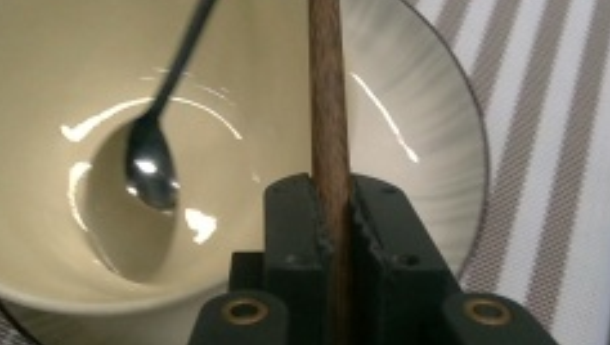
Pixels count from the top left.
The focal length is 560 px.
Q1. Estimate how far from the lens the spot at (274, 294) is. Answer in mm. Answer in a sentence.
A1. The camera is separated from the spot at (274, 294) by 76 millimeters.

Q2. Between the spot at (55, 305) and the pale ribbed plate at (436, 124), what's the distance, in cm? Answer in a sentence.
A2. The distance of the spot at (55, 305) from the pale ribbed plate at (436, 124) is about 15.0 centimeters.

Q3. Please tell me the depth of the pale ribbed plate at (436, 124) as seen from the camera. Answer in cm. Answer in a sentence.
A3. The range from the camera to the pale ribbed plate at (436, 124) is 21.6 centimeters.

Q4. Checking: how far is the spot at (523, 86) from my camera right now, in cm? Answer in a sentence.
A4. The distance from the camera to the spot at (523, 86) is 25.4 centimeters.

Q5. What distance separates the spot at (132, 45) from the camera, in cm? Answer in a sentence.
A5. The estimated depth of the spot at (132, 45) from the camera is 19.7 centimeters.

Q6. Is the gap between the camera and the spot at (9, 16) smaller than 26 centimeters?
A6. yes

